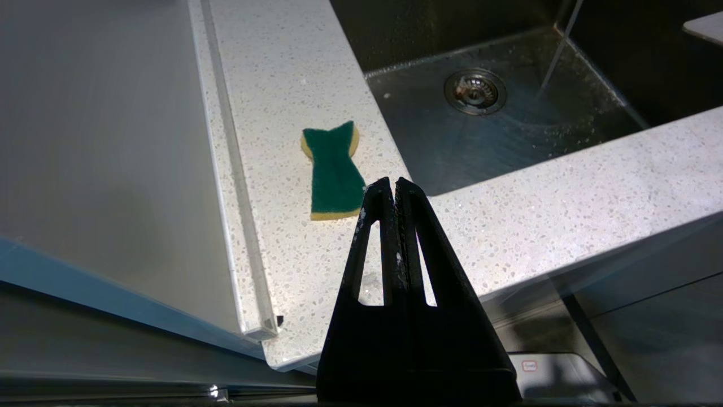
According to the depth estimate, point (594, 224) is 33.6 centimetres from the camera.
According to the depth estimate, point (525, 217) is 33.9 centimetres from the camera.
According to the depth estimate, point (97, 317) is 15.7 centimetres from the camera.
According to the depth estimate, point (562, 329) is 104.6 centimetres from the camera.
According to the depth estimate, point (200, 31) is 40.0 centimetres from the camera.
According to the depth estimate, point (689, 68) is 55.6 centimetres from the camera.
